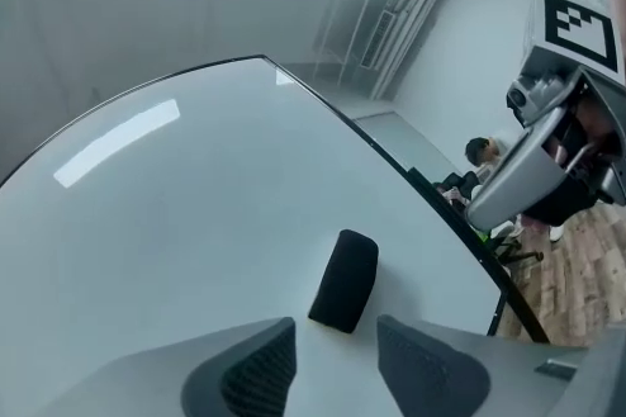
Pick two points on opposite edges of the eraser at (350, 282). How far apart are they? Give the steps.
True size ≈ 5.1 cm
Edges: (325, 272), (371, 291)
Size in the image = sqrt((371 - 325)^2 + (291 - 272)^2) = 50 px
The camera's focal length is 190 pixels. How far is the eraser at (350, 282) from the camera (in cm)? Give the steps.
Depth = focal length * true size / size in the image = 190 * 5.1 / 50 = 19.4 cm
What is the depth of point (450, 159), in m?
2.790
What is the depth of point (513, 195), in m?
0.101
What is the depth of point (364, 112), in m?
2.596
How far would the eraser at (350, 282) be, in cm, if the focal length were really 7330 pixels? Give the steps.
Depth = focal length * true size / size in the image = 7330 * 5.1 / 50 = 747.7 cm
